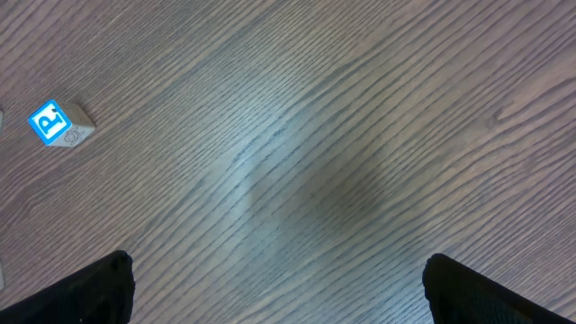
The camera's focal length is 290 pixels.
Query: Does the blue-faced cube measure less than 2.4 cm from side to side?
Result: No.
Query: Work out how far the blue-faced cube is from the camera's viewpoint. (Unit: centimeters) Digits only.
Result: 24.9
